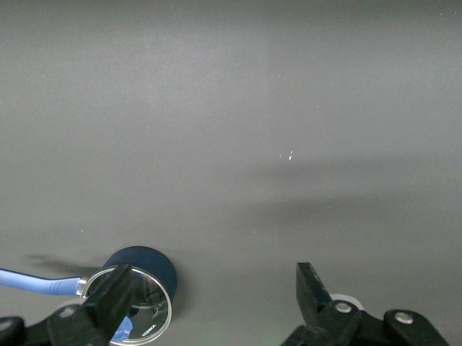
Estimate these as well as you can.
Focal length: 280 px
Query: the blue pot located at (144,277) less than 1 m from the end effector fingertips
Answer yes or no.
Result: yes
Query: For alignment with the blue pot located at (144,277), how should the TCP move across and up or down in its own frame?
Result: left by 0.158 m, down by 0.162 m
